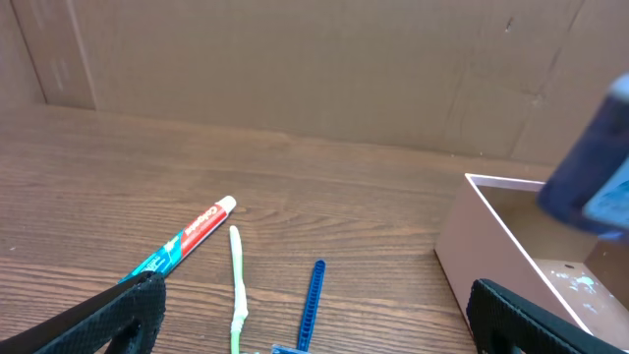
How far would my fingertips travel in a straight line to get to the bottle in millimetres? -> 194 millimetres.
